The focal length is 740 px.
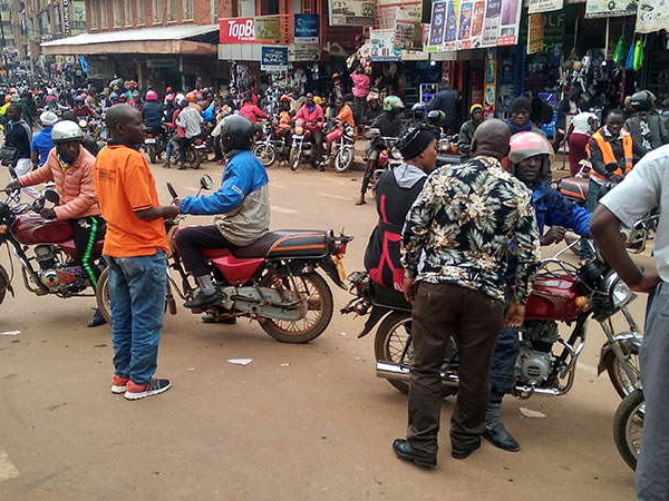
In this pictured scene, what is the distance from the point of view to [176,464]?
3745mm

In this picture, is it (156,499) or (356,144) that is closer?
(156,499)

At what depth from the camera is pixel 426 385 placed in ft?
12.0

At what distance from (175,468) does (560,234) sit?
8.38ft

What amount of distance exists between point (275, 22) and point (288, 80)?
1.82m

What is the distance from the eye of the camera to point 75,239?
19.9ft

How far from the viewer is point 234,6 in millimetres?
28433

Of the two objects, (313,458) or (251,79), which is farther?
(251,79)

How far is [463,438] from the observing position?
3811 mm

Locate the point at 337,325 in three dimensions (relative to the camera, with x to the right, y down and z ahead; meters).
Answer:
(0.02, 0.63, 6.19)

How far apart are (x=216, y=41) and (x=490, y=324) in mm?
25973

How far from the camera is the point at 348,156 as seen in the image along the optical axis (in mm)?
15972

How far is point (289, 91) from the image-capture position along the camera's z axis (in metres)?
22.5

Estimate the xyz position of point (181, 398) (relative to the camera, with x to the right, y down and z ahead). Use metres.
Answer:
(-0.97, 0.93, 4.63)

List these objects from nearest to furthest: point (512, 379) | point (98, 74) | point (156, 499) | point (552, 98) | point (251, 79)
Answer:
point (156, 499)
point (512, 379)
point (552, 98)
point (251, 79)
point (98, 74)

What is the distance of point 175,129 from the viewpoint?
58.4 feet

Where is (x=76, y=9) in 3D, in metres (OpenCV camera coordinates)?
(-15.85, -14.82, 44.81)

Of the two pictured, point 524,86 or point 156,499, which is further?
point 524,86

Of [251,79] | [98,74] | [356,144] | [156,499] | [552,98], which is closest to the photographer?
[156,499]

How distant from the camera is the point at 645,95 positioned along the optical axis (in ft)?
29.3

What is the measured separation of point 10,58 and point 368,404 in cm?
8421

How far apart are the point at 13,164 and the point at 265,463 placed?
1053 centimetres

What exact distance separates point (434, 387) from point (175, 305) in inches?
128
